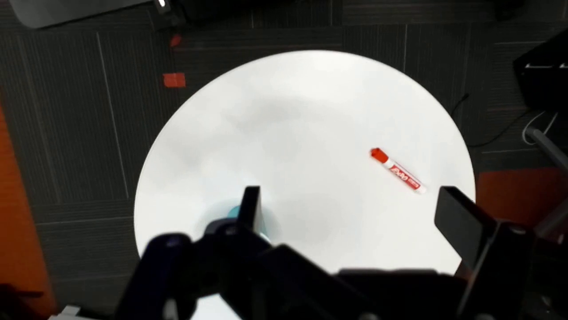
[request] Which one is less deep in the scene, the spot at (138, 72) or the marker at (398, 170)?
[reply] The marker at (398, 170)
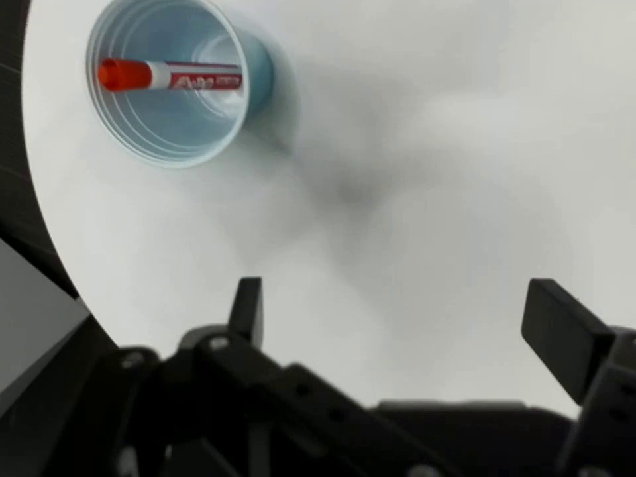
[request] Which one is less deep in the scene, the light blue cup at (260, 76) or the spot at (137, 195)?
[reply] The light blue cup at (260, 76)
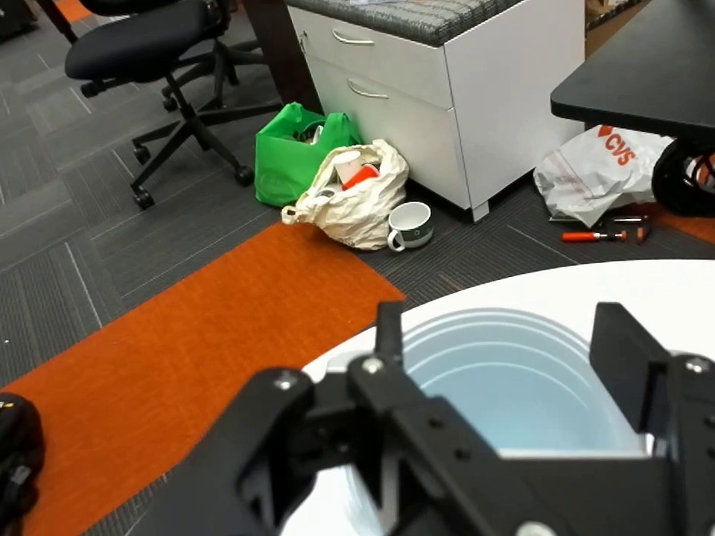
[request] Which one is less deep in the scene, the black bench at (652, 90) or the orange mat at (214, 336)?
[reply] The black bench
